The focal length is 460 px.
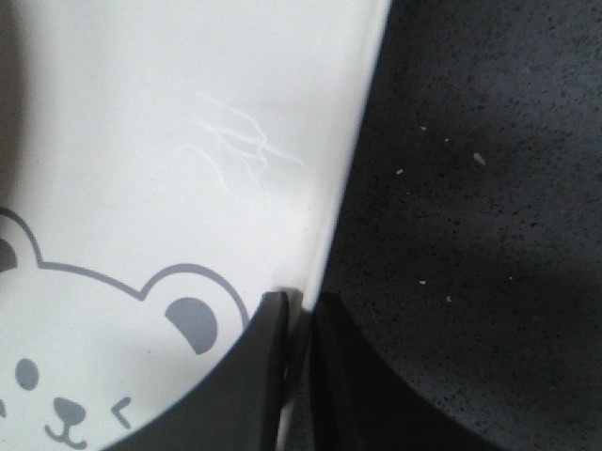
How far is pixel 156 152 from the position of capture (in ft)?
0.44

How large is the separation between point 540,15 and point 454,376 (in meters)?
0.20

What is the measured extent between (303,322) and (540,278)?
0.617 feet

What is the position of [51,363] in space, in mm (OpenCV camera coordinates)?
(-79, 48, 148)

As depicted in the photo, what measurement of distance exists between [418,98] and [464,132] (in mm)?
31

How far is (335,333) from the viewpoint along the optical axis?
3.69 inches

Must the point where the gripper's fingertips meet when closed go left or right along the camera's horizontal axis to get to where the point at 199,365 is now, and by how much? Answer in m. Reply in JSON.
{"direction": "left", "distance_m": 0.030}

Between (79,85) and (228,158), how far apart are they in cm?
4.9

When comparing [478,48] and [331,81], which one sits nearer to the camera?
[331,81]

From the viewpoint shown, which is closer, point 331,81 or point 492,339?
point 331,81

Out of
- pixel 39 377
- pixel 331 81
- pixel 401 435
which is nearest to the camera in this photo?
pixel 401 435

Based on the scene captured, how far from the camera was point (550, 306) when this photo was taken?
25.0cm

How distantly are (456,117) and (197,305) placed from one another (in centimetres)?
17.8

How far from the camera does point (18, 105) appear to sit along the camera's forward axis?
138mm

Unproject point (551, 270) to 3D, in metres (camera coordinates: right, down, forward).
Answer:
(0.132, 0.031, 0.249)

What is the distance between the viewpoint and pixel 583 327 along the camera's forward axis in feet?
0.80

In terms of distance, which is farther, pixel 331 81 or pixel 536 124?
pixel 536 124

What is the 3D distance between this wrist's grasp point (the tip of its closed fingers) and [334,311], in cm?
1.9

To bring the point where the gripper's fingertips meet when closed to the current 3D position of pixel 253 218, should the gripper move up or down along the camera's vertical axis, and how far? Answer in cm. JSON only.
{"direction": "up", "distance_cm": 2.8}

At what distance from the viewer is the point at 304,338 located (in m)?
0.11

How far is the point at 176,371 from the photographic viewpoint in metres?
0.14

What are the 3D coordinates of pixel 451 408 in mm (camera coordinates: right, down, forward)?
(79, 105, 250)

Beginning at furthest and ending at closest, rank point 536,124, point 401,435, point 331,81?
point 536,124
point 331,81
point 401,435

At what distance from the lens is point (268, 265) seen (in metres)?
0.13

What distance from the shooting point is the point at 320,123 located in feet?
0.42

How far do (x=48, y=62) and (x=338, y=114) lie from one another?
0.09 m

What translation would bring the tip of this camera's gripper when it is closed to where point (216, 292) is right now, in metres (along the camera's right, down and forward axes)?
(-0.025, -0.006, 0.015)
